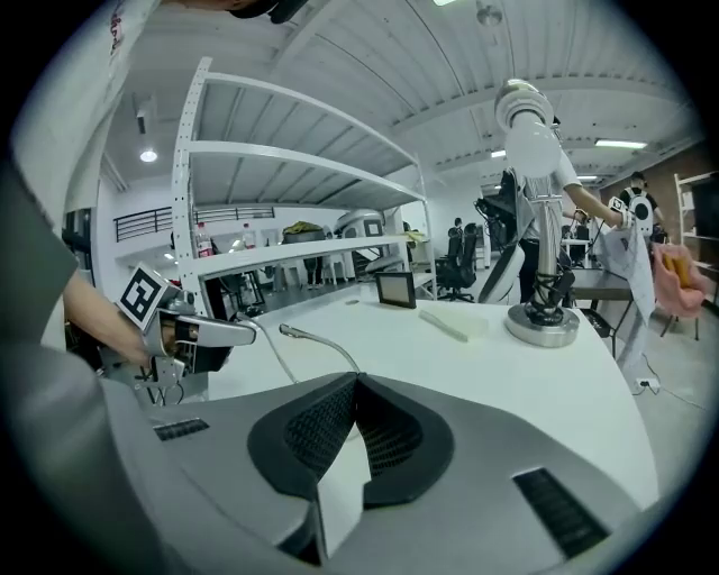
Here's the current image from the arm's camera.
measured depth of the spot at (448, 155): 9.7 ft
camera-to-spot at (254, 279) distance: 11.3 ft
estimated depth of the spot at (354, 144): 3.7 ft
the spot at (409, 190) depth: 4.5 ft
